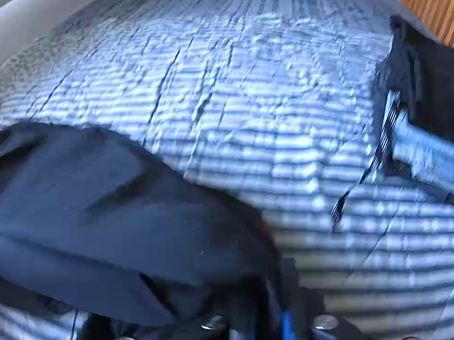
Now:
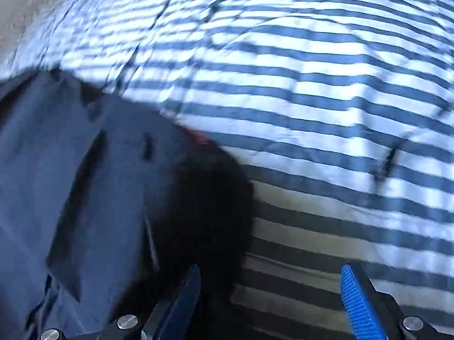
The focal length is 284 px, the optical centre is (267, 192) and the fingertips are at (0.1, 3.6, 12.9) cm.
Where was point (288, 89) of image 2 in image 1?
[269, 171]
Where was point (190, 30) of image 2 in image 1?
[187, 129]
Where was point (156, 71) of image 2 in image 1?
[168, 159]
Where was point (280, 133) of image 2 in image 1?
[270, 202]
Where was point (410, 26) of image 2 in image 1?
[339, 119]
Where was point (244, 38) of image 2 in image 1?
[231, 137]
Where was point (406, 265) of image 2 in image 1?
[363, 267]
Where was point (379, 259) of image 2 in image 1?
[345, 266]
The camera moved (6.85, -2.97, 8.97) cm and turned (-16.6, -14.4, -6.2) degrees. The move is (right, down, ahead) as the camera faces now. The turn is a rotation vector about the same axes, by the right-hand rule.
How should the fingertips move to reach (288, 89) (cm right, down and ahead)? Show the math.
Match in image 1: (269, 171)
Lens distortion: small
With the camera's turn undone = (269, 171) rotated by (16.6, 14.4, 6.2) degrees = (352, 86)
Parallax in x = 352 − 288 = 64 px
Pixels from centre = 352 − 267 = 85 px
Depth = (focal length × move right − pixels from centre × move ahead) / parallax = (284 × 6.85 − 85 × 8.97) / 64 = (1945.4 − 762.45) / 64 = 1182.95 / 64 = 18.5 cm
Right of the camera ≈ 1.4 cm
Down from the camera ≈ -7.1 cm
Offset = (right, down, depth) − fingertips = (1.4, -7.1, 18.5) − (0.1, 3.6, 12.9) = (1.3, -10.7, 5.6) cm
Between the fingers? no
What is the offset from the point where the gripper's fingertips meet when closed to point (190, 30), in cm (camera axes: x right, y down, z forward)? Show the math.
Match in image 1: (187, 129)
Lens distortion: too large to triangulate
Depth by eye ≈ 23.3 cm
Right of the camera ≈ -7.4 cm
Down from the camera ≈ -15.6 cm
Offset = (right, down, depth) − fingertips = (-7.4, -15.6, 23.3) − (0.1, 3.6, 12.9) = (-7.5, -19.2, 10.4) cm
Between the fingers? no
